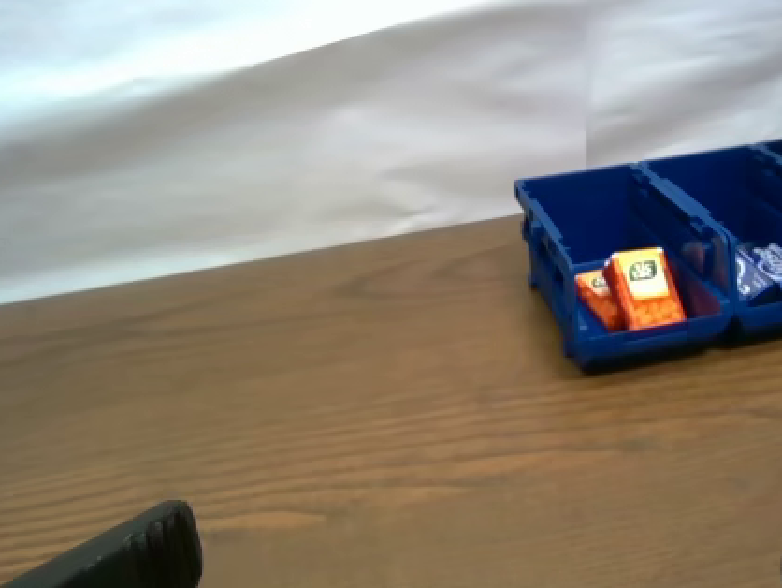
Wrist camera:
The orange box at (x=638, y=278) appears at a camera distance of 395 millimetres.
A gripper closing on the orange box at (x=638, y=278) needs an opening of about 38 millimetres.
